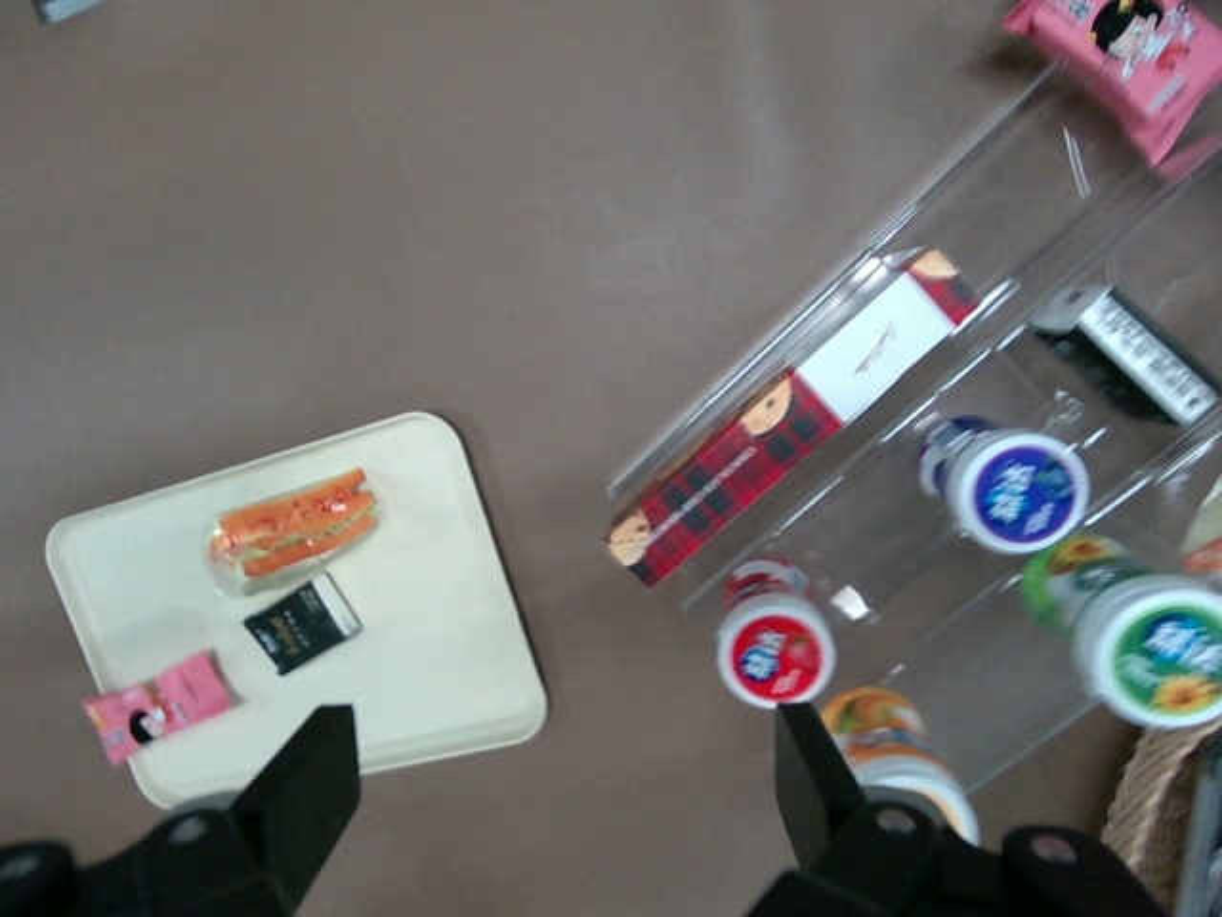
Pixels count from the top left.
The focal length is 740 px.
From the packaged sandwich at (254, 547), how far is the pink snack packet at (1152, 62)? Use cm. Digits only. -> 58.5
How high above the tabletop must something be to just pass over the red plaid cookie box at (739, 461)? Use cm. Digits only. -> 11.1
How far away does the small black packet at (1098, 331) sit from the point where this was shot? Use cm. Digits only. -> 33.7
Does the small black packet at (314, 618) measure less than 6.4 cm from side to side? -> Yes
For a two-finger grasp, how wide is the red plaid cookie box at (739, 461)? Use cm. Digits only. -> 4.3
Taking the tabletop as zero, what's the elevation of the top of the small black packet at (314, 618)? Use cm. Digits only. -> 3.1
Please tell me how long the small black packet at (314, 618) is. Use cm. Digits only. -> 7.1
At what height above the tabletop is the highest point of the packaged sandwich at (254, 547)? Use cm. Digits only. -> 10.5
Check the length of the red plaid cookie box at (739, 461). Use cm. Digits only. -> 23.5
